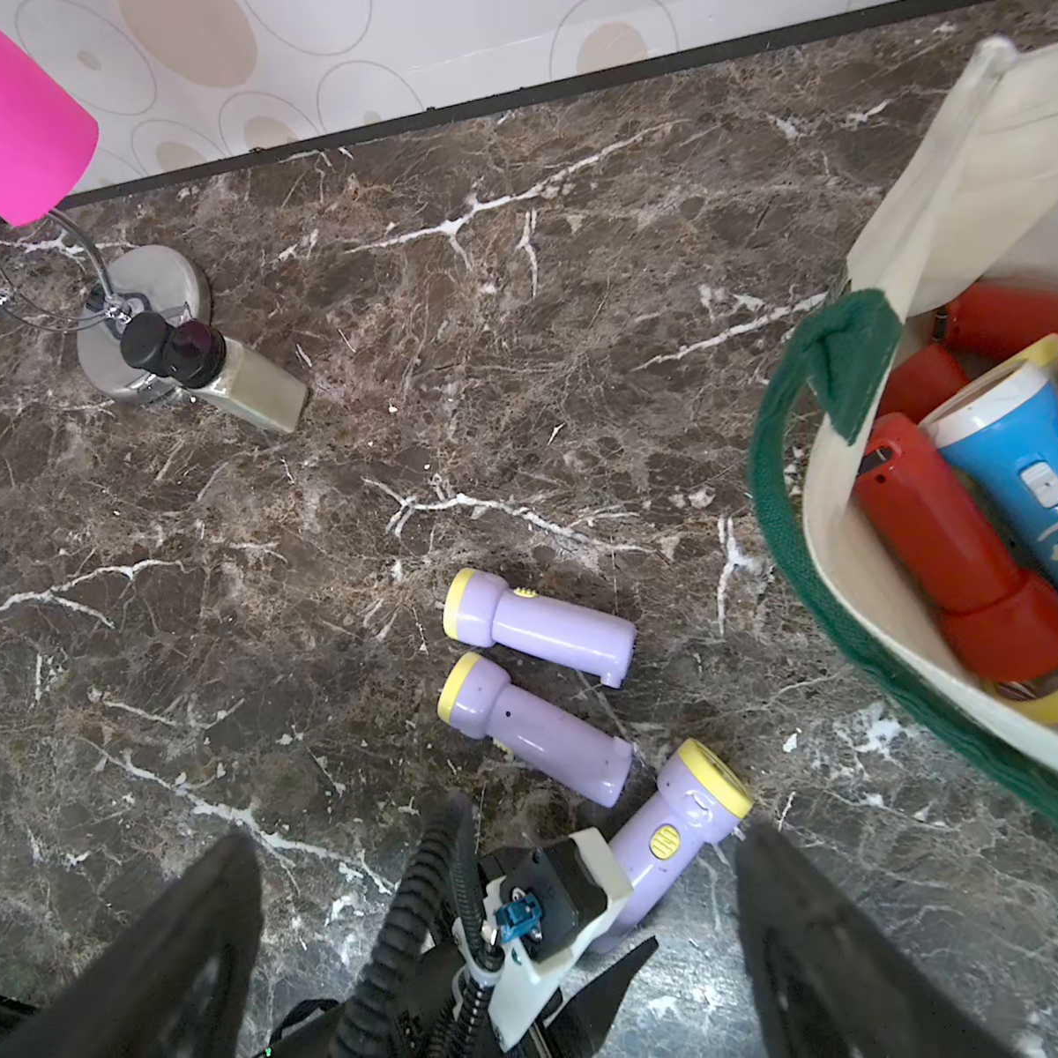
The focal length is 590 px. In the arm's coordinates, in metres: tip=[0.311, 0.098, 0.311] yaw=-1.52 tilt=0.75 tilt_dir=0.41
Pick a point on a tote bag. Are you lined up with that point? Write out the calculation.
Tote bag: at (1029, 119)
Going straight down, the gripper lands at: (647, 722)
Error right in the picture ≈ 0.136 m
Error up in the picture ≈ 0.182 m
Picture right, in the arm's axes = (cos(yaw), sin(yaw)) = (cos(-1.52), sin(-1.52)) = (0.051, -0.999)
Picture up, in the arm's axes = (-sin(yaw), cos(yaw)) = (0.999, 0.051)
Move = error right × picture right + error up × picture up = 0.136 × (0.051, -0.999) + 0.182 × (0.999, 0.051) = (0.189, -0.127) m
New position = tip + move = (0.311, 0.098) + (0.189, -0.127) = (0.500, -0.029) m
Distance to move = √(0.189² + (-0.127)²) = 0.228 m
Lined up (within 0.02 m)? 0.228 ≥ 0.02, so no
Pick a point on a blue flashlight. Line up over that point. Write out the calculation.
Blue flashlight: at (1046, 514)
Going straight down, the gripper lands at: (647, 722)
Error right in the picture ≈ 0.178 m
Error up in the picture ≈ 0.092 m
Picture right, in the arm's axes = (cos(yaw), sin(yaw)) = (cos(-1.52), sin(-1.52)) = (0.051, -0.999)
Picture up, in the arm's axes = (-sin(yaw), cos(yaw)) = (0.999, 0.051)
Move = error right × picture right + error up × picture up = 0.178 × (0.051, -0.999) + 0.092 × (0.999, 0.051) = (0.101, -0.173) m
New position = tip + move = (0.311, 0.098) + (0.101, -0.173) = (0.412, -0.075) m
Distance to move = √(0.101² + (-0.173)²) = 0.200 m
Lined up already (within 0.02 m)? 0.200 ≥ 0.02, so no
